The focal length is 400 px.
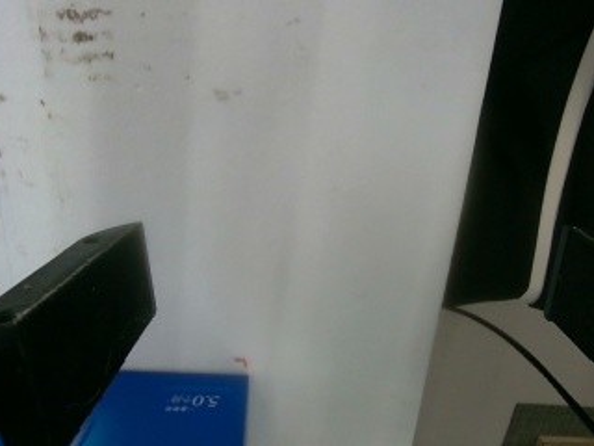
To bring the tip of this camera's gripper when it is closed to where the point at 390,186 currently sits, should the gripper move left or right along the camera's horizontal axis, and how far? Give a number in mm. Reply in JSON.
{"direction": "right", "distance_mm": 49}

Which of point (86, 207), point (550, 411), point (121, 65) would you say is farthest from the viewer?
point (550, 411)

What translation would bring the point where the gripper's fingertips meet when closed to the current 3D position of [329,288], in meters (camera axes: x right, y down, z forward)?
(0.010, 0.039, 0.174)

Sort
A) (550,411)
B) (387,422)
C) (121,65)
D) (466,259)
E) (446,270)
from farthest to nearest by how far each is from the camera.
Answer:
(550,411) → (466,259) → (387,422) → (446,270) → (121,65)

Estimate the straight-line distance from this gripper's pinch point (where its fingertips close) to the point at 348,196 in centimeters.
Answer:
15.6

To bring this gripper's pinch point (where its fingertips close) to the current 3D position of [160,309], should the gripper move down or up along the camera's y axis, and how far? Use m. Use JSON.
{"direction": "down", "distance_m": 0.052}

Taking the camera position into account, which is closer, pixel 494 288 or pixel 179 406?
pixel 179 406

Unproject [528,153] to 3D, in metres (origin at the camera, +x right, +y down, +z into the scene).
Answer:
(0.206, -0.062, 0.351)

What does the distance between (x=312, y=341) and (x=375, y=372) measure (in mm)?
60

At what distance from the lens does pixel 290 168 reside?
10.14 inches

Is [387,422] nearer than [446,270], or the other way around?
[446,270]

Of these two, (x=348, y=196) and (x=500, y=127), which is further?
(x=500, y=127)

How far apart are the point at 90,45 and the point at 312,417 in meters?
0.30

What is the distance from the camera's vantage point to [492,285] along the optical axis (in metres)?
0.39

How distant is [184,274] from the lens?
0.904ft

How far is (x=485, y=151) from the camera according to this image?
353 millimetres

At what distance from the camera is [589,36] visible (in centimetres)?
31.0

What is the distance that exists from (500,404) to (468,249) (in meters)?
1.06

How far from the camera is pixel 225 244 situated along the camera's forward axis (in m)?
0.27

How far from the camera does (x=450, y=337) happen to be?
1094mm

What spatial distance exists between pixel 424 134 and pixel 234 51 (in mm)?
127

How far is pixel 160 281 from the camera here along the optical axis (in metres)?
0.28

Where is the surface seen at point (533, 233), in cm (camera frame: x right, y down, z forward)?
(22.2, 1.0, 36.9)

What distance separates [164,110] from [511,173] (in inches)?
11.69

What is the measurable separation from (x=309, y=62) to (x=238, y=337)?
193 mm

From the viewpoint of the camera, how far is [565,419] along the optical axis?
1.22m

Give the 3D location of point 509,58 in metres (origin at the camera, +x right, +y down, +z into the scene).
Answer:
(0.172, -0.133, 0.319)
